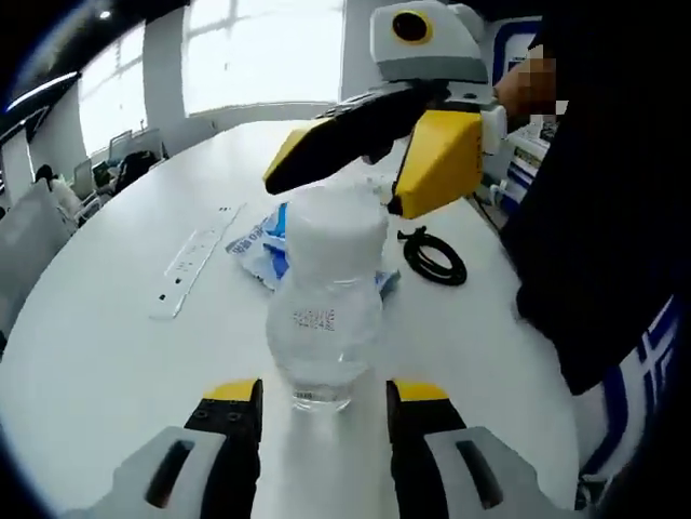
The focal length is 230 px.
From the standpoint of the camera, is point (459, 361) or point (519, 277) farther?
point (519, 277)

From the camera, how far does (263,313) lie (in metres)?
0.26

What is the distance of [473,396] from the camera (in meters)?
0.19

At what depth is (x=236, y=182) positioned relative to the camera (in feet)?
1.75

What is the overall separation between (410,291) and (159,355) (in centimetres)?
33.5

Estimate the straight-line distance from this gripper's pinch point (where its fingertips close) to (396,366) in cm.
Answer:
12.5

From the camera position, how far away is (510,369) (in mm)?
208

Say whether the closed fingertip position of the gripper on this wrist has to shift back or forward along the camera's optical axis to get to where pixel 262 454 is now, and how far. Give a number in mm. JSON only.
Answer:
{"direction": "forward", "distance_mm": 26}

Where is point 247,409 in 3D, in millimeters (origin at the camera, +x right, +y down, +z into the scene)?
(-36, 54, 76)

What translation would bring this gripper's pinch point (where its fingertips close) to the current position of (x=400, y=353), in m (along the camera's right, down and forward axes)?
(0.070, 0.034, 0.108)

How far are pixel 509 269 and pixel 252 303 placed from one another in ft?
1.41

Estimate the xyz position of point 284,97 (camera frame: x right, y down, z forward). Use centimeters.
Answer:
(-55.3, -184.2, 182.3)

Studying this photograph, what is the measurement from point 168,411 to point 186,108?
3.20 m

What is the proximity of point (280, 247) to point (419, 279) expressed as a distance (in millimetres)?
196

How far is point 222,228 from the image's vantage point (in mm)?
380

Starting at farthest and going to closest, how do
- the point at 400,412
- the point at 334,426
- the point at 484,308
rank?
1. the point at 484,308
2. the point at 334,426
3. the point at 400,412

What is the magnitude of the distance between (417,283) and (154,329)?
14.39 inches

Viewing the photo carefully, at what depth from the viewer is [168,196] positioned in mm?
508

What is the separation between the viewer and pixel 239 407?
0.08 m

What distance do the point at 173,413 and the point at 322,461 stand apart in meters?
0.16

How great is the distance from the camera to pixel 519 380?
0.641 feet

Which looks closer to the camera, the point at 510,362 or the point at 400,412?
the point at 400,412

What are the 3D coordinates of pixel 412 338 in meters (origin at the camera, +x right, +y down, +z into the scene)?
(0.086, 0.073, 0.245)

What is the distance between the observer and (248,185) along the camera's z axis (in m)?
0.52

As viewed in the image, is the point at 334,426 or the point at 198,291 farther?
the point at 198,291

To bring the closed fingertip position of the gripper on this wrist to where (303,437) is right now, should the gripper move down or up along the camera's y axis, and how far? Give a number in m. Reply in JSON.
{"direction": "down", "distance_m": 0.095}

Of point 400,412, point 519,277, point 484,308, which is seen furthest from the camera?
point 519,277
